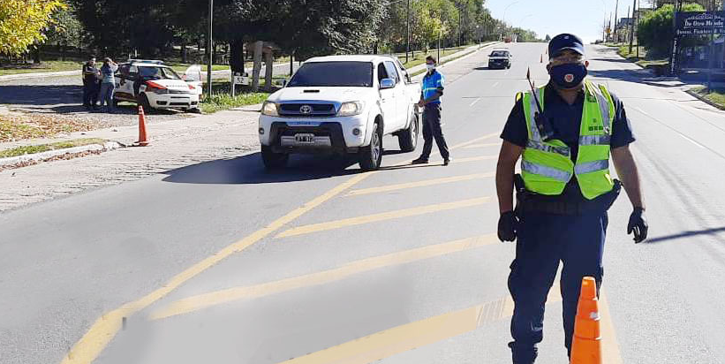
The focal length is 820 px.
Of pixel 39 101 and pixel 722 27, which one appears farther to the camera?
pixel 722 27

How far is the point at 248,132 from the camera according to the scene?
20.7 m

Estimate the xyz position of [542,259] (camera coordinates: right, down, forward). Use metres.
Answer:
(0.92, 0.40, 4.14)

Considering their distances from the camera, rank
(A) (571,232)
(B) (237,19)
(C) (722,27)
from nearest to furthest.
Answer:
(A) (571,232) → (B) (237,19) → (C) (722,27)

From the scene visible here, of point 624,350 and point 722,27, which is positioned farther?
point 722,27

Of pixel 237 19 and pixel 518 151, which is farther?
pixel 237 19

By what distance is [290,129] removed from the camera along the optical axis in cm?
1213

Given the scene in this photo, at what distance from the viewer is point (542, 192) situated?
4082 mm

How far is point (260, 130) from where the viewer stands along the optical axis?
12.7m

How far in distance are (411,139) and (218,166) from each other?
372cm

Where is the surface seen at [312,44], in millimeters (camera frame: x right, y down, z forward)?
(-2226, -6108, 36311)

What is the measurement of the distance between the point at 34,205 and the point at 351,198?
12.4 feet

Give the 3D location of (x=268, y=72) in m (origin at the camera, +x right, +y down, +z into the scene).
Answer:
(-4.84, -5.72, 42.66)

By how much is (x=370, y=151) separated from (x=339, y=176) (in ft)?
2.16

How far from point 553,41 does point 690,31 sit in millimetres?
48452

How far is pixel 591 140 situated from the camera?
4054 millimetres

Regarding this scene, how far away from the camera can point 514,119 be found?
4.16 m

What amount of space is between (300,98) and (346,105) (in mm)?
729

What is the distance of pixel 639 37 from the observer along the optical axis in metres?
71.6

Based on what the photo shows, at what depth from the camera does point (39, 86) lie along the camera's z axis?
36.1 metres

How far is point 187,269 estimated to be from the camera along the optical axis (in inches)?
267

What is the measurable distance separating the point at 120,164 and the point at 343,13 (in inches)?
941

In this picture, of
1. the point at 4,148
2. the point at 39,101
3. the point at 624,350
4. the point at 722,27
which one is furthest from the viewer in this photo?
the point at 722,27
